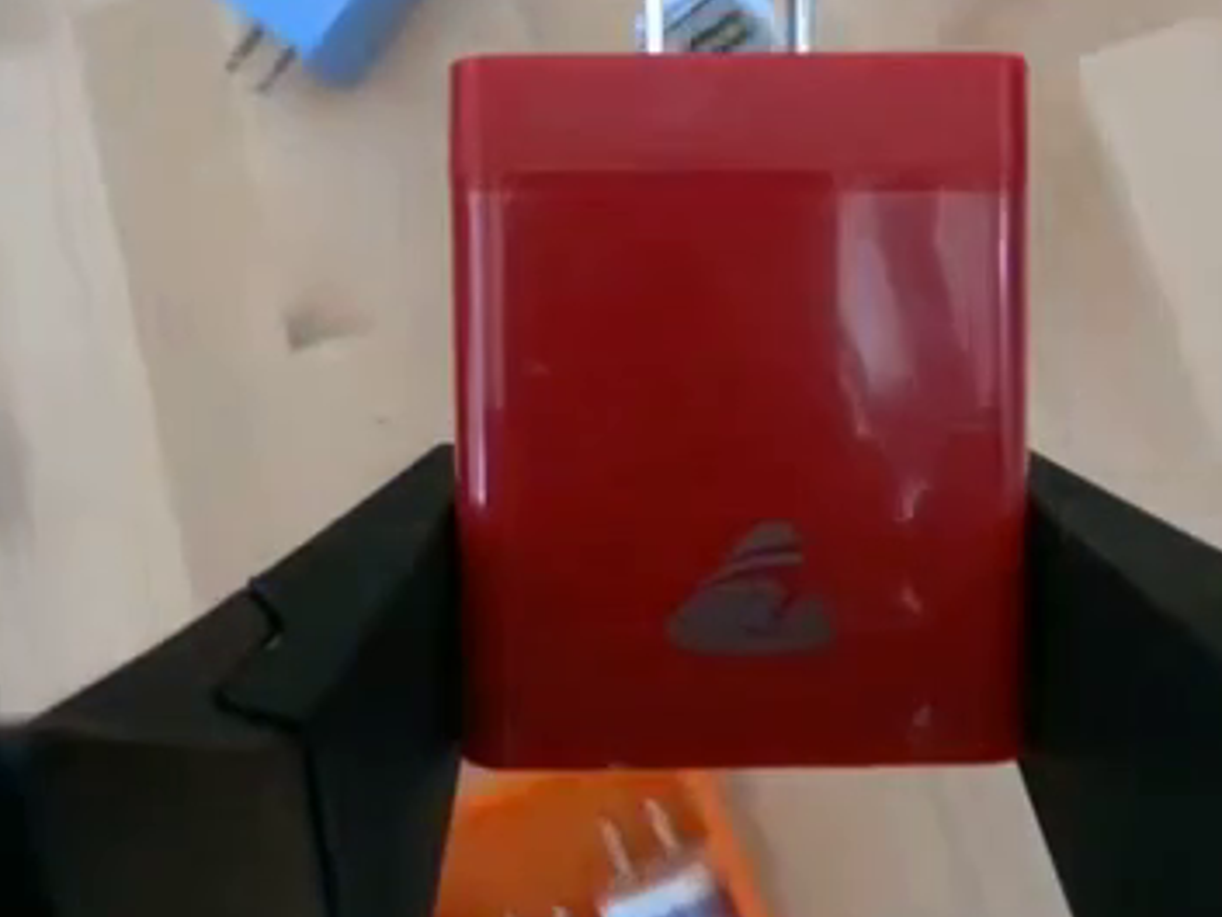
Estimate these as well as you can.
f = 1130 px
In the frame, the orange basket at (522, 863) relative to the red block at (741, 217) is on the left.
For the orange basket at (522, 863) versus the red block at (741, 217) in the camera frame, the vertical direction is down.
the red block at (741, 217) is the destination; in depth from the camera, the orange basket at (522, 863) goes closer
